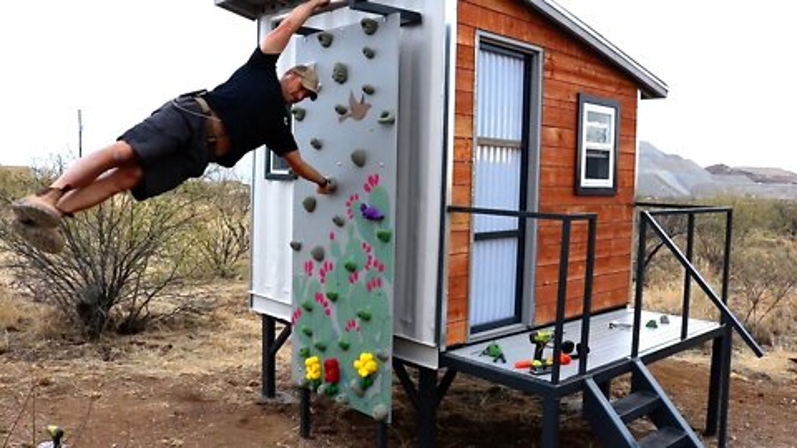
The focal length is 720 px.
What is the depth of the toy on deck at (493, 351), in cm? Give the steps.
Opposite edges: (480, 354), (504, 354)
Actual size: about 14.4 cm
Size in pixels = 504 - 480 = 24 px
Distance = focal length * actual size / size in pixels = 720 * 14.4 / 24 = 432.0 cm
